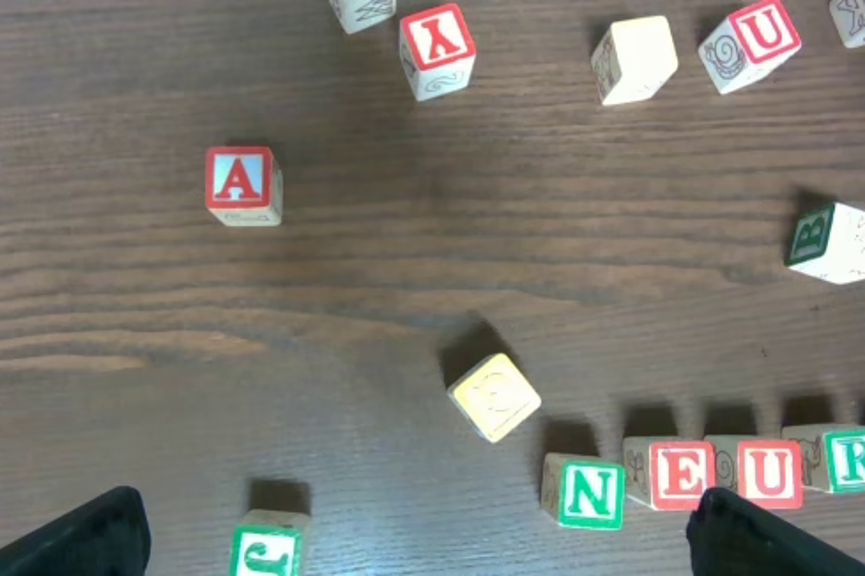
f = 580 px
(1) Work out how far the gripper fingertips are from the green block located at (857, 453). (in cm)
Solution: approx 26.2cm
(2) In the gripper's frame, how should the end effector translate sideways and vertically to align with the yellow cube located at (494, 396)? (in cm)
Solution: right 3.6cm / down 7.4cm
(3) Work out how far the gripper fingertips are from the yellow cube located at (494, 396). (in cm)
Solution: approx 16.9cm
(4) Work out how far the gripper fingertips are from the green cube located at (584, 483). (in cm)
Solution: approx 18.4cm
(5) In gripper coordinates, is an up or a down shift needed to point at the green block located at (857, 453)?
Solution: down
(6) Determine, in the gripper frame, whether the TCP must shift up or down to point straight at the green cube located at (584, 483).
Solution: down
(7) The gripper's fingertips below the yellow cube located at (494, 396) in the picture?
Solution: yes
